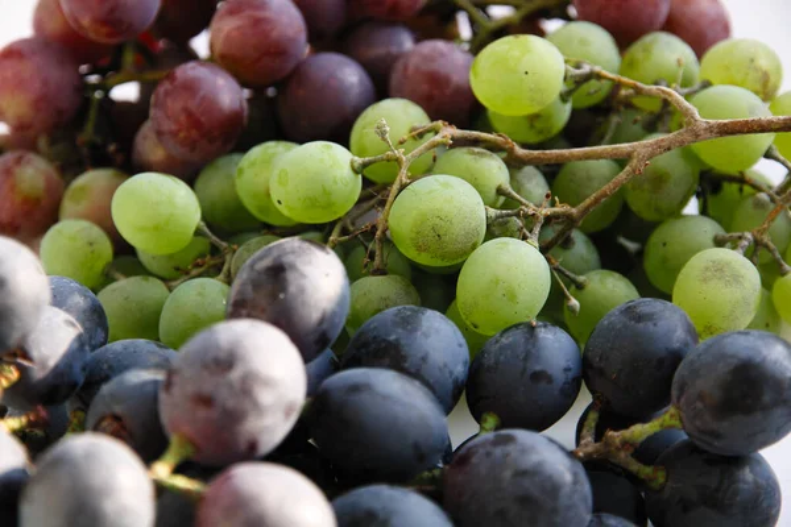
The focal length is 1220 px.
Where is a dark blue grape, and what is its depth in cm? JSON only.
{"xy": [377, 424], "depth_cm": 18.2}
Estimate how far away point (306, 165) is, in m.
0.228
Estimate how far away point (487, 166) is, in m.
0.242
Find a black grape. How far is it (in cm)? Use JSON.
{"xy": [414, 349], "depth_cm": 20.0}
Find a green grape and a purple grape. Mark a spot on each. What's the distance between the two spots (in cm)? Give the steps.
Green grape: pixel (517, 74), depth ≈ 24.7 cm
Purple grape: pixel (234, 391), depth ≈ 16.3 cm
Difference in the image plane ≈ 7.2 cm
Depth difference = 24.7 - 16.3 = 8.4 cm
Straight-line distance = sqrt(difference in the image plane^2 + depth difference^2) = sqrt(7.2^2 + 8.4^2) = 11.1 cm
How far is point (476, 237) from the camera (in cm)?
22.9
